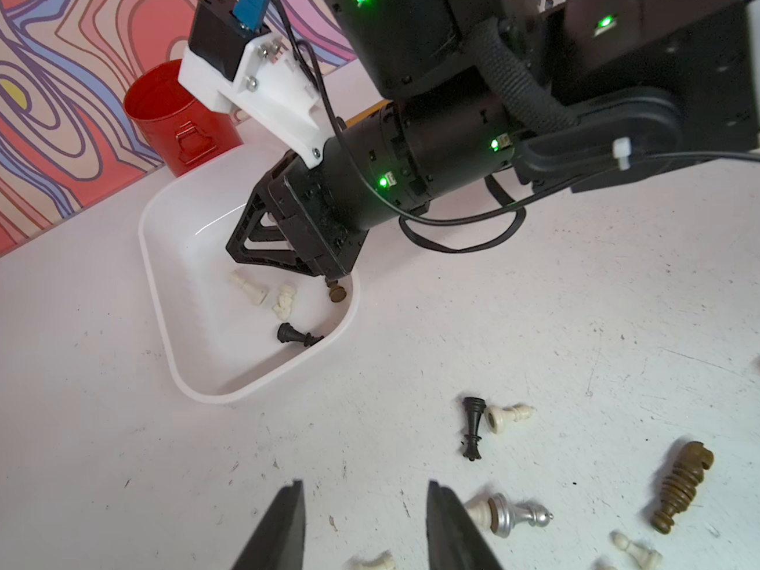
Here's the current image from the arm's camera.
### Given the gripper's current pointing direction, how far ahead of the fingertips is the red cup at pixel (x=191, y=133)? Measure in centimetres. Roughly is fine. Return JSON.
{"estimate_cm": 36}

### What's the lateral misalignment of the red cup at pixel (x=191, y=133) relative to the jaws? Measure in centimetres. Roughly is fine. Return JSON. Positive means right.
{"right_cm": -17}

